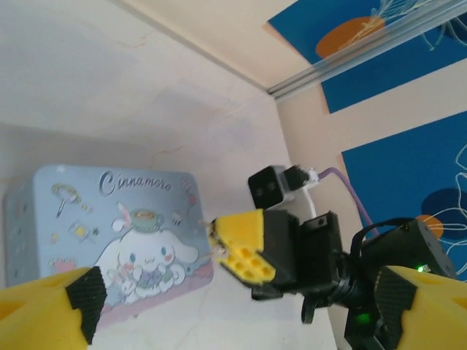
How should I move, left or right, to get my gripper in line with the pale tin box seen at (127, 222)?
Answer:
left
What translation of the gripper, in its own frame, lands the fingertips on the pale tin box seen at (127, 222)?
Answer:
left: 9.8 cm, down: 7.7 cm and forward: 14.3 cm
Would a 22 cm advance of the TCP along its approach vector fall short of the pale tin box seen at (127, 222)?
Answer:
nope
